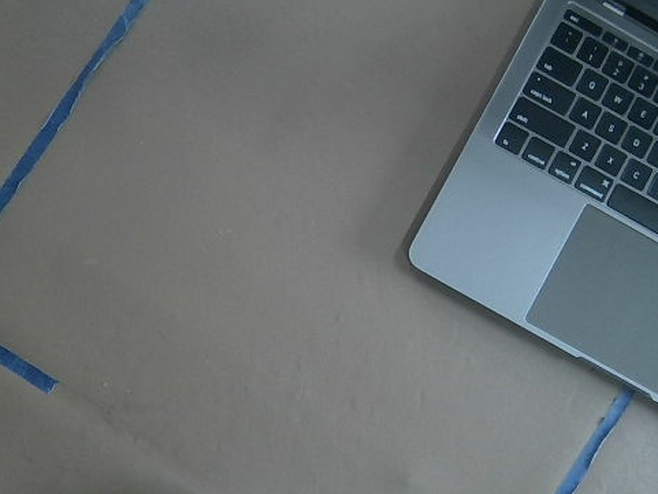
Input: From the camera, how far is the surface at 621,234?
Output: 40.9 cm
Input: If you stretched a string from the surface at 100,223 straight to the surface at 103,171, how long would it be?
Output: 3.3 cm
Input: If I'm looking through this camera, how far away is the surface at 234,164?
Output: 40.0 cm
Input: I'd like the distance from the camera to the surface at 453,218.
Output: 40.3 cm
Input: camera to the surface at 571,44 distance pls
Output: 40.9 cm
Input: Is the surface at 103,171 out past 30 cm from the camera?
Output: yes
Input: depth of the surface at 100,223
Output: 39.4 cm
